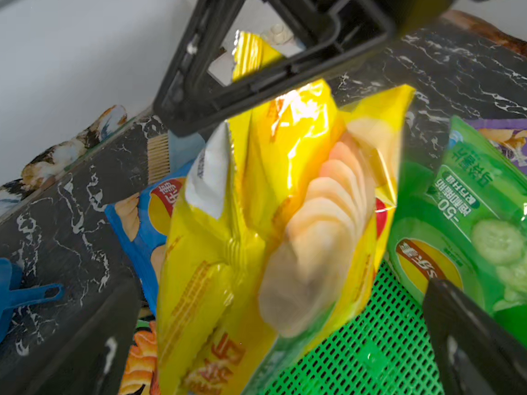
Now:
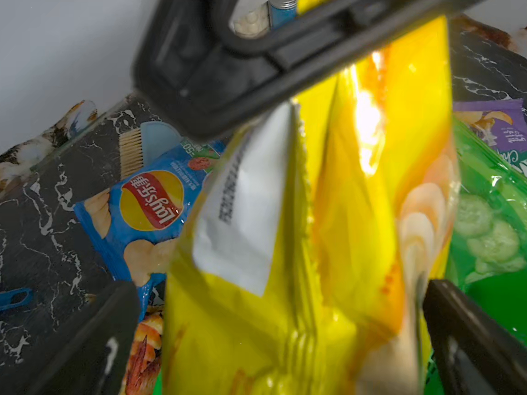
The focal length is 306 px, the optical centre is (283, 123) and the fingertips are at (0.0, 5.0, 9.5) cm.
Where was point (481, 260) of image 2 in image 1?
[510, 289]
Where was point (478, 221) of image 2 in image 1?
[508, 248]
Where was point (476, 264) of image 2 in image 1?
[505, 292]
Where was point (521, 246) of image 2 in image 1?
out of view
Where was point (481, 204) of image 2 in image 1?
[512, 231]
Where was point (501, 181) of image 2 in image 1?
out of view
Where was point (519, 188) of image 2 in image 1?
out of view
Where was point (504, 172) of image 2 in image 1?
out of view
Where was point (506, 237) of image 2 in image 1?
out of view
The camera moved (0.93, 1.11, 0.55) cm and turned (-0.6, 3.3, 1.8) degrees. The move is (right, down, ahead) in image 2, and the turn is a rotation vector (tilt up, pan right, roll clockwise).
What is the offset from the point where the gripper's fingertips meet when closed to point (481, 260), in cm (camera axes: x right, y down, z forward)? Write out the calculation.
Same point in image 1: (510, 289)
Lens distortion: small, but non-square pixels can throw off triangulation
Depth by eye ~ 26.9 cm
Right of the camera ~ 17.5 cm
Down from the camera ~ 11.4 cm
From the fingertips = (right, down, depth) - fingertips = (17.5, 11.4, 26.9) - (0.0, 5.0, 9.5) = (17.5, 6.4, 17.4) cm
Between the fingers? no
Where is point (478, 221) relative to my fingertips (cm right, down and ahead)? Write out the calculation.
Same point in image 1: (508, 248)
Lens distortion: small, but non-square pixels can throw off triangulation
Depth by eye ~ 26.9 cm
Right of the camera ~ 17.3 cm
Down from the camera ~ 8.1 cm
From the fingertips = (right, down, depth) - fingertips = (17.3, 8.1, 26.9) - (0.0, 5.0, 9.5) = (17.3, 3.1, 17.4) cm
Between the fingers? no
